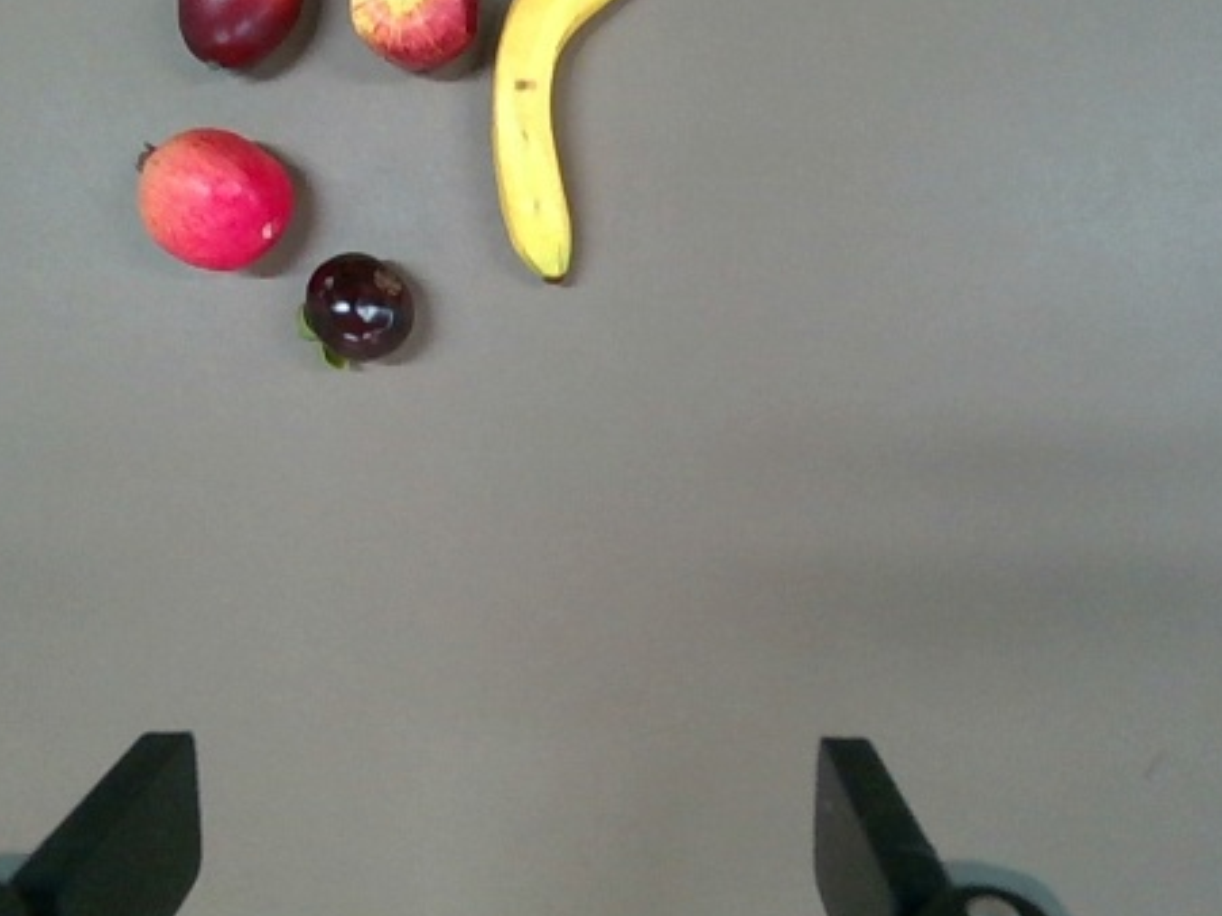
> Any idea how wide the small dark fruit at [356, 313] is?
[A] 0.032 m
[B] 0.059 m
B
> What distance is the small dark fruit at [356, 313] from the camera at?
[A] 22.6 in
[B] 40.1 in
A
